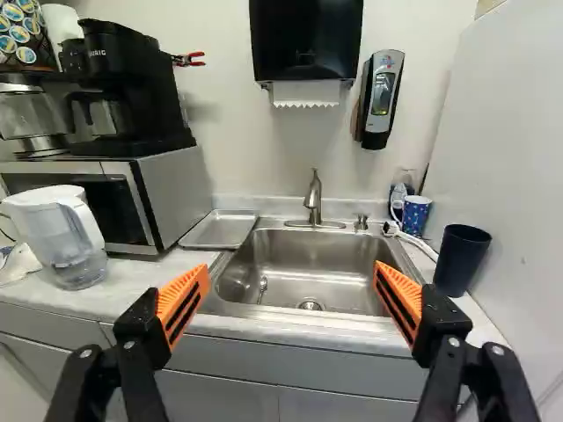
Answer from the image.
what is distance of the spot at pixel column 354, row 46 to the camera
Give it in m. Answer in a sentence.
The spot at pixel column 354, row 46 has a depth from the camera of 0.544 meters.
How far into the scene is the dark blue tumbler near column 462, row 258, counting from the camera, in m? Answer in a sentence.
Along the camera's viewing axis, the dark blue tumbler near column 462, row 258 is 0.472 meters out.
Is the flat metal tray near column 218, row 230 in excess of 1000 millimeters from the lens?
no
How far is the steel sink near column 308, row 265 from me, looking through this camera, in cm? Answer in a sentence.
The steel sink near column 308, row 265 sits 90.0 centimeters from the camera.
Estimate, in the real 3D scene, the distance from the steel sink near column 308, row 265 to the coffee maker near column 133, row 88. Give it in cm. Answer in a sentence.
In the real scene, the steel sink near column 308, row 265 and the coffee maker near column 133, row 88 are separated by 84.3 centimeters, point to point.
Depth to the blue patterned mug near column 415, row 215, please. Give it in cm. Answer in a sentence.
The range from the camera to the blue patterned mug near column 415, row 215 is 74.8 centimeters.
